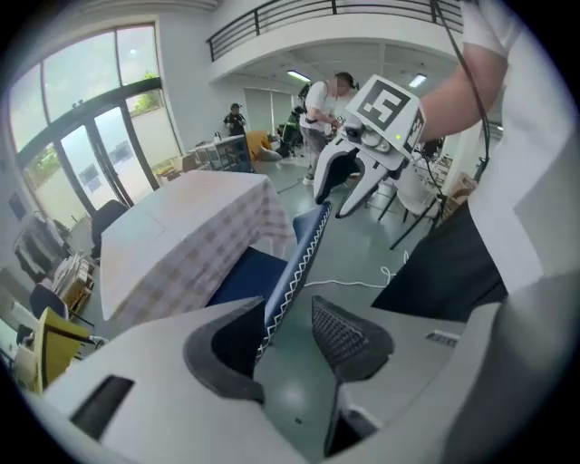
Prompt: What's the distance between the surface at 242,197 and the surface at 311,246? In cm, please. A rough figure will do.
Response: From the surface at 242,197 to the surface at 311,246 it is 37 centimeters.

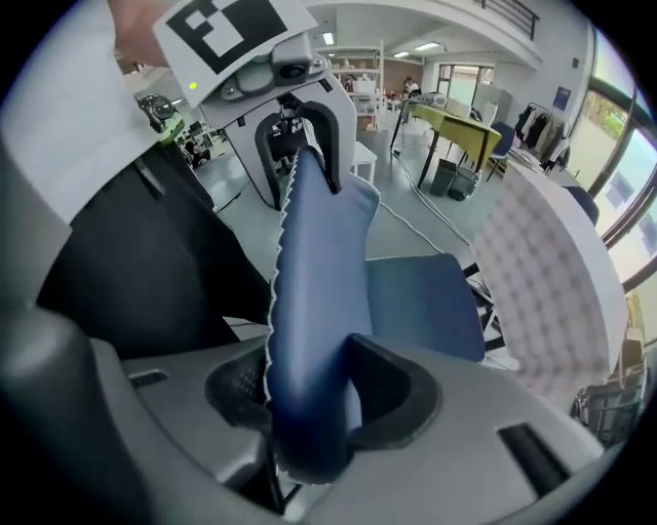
Prompt: What's the distance between the surface at 439,214 and the surface at 369,151? In cm, please. A rough figure will do.
Response: From the surface at 439,214 to the surface at 369,151 it is 81 centimeters.

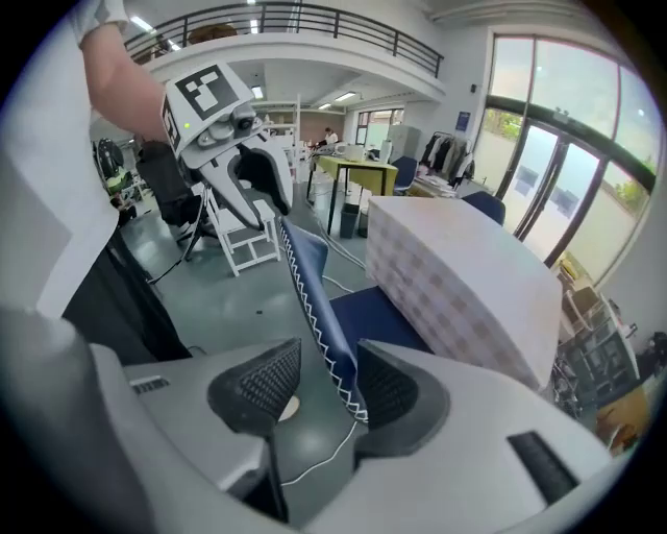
Prompt: What's the distance between the surface at 288,183 and the surface at 200,245? In cm, please. A rough figure will do.
Response: From the surface at 288,183 to the surface at 200,245 it is 183 centimeters.

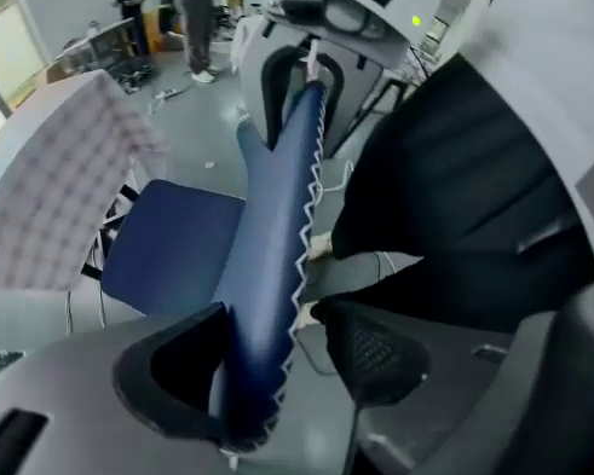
Prompt: What's the distance between the surface at 185,87 and the surface at 155,177? In cm, please. A rough figure will do.
Response: From the surface at 185,87 to the surface at 155,177 it is 150 centimeters.

